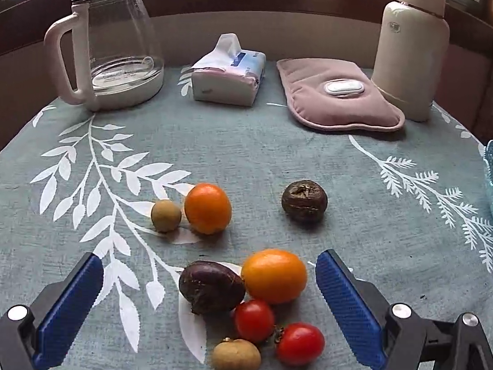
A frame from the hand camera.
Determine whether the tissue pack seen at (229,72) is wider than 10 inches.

nope

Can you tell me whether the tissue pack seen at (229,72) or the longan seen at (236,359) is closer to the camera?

the longan

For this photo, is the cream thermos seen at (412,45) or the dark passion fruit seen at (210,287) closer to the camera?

the dark passion fruit

